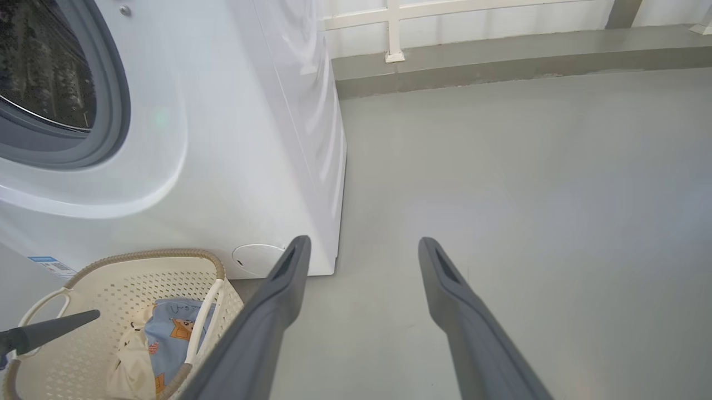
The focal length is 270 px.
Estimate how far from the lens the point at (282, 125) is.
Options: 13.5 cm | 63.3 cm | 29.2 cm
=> 29.2 cm
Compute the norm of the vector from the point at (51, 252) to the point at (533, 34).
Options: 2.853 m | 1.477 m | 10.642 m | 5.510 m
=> 1.477 m
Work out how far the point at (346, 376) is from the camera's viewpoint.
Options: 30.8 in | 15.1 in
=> 15.1 in
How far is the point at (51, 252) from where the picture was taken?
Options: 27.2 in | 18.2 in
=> 18.2 in
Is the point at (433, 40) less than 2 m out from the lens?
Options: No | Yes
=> Yes
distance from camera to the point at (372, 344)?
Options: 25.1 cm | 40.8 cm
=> 40.8 cm
